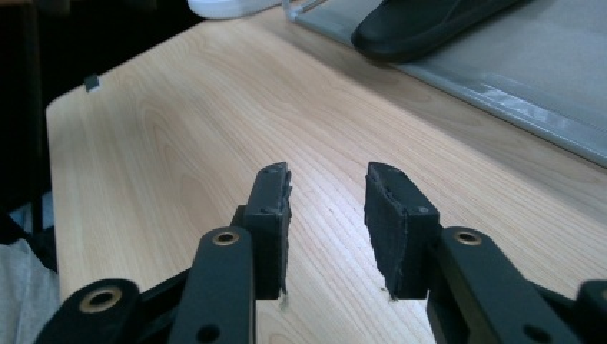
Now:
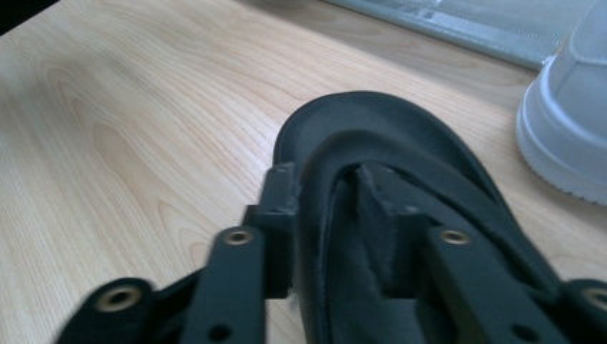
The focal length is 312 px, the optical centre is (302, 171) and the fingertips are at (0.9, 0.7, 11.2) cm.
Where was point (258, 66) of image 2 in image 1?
[348, 141]
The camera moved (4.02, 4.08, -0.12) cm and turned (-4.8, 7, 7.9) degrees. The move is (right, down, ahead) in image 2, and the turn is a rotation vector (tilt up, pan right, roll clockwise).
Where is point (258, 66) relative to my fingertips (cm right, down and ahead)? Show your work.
Match in image 1: (348, 141)
Lens distortion: small
With the camera's turn undone = (348, 141) rotated by (4.8, -7, -7.9) degrees = (304, 111)
Disparity in x = 304 − 258 = 46 px
Pixels from centre = 304 − 302 = 2 px
Depth = (focal length × move right − pixels from centre × move ahead) / disparity = (312 × 4.02 − 2 × (-0.12)) / 46 = (1254.24 − (-0.24)) / 46 = 1254.48 / 46 = 27.3 cm
Right of the camera = (x − centre x) × depth / focal length = (258 − 302) × 27.3 / 312 = -3.9 cm
Down from the camera = (y − centre y) × depth / focal length = (66 − 171) × 27.3 / 312 = -9.2 cm
From the fingertips = (right, down, depth) − fingertips = (-3.9, -9.2, 27.3) − (0.9, 0.7, 11.2) = (-4.8, -9.9, 16.1) cm
Would the fingertips close on that exact spot? no
